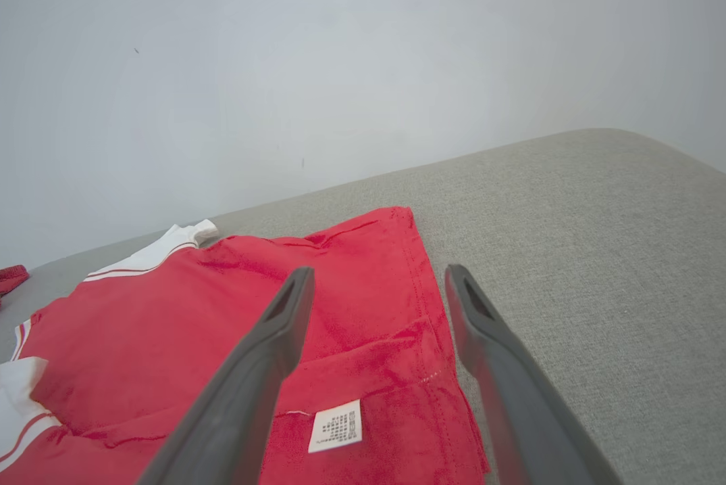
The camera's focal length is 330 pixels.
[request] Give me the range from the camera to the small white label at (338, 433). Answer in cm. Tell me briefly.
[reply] Somewhere near 17.9 cm.
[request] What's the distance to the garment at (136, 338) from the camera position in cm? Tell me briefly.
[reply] Its depth is about 26.7 cm.
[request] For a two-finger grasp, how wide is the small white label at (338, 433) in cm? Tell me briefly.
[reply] Just about 2.8 cm.
